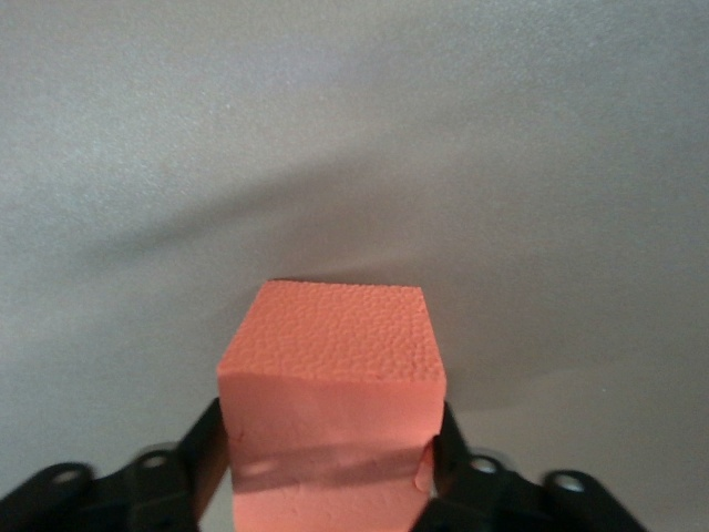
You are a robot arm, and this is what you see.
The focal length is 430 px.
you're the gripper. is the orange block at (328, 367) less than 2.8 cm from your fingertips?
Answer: no
